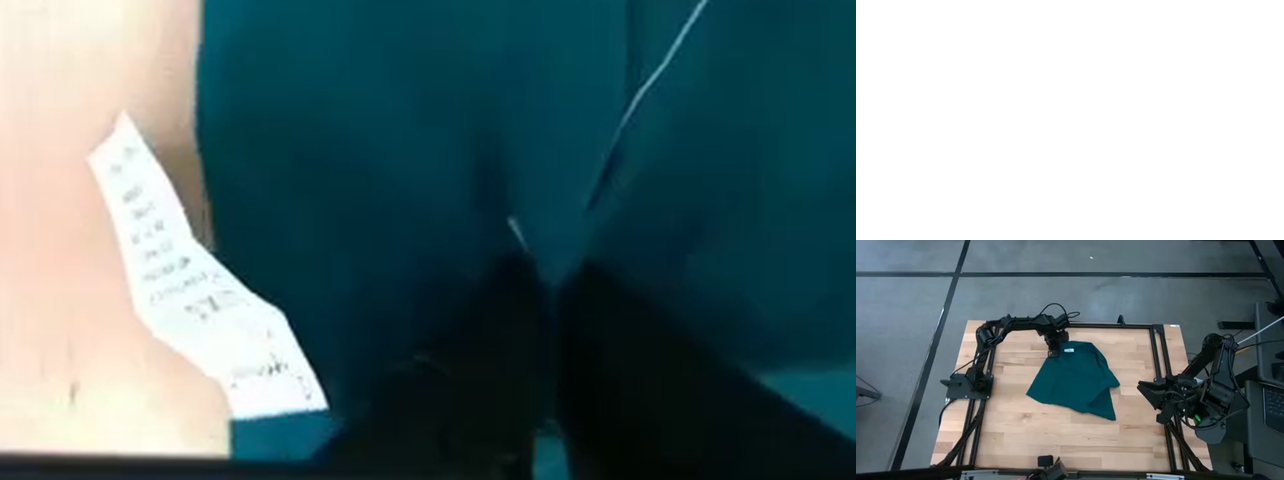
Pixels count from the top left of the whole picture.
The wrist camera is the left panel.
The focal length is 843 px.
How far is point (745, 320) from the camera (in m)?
0.10
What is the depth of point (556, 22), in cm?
10.2
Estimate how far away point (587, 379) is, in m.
0.08
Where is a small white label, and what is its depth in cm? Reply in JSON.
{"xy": [200, 294], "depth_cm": 11.2}
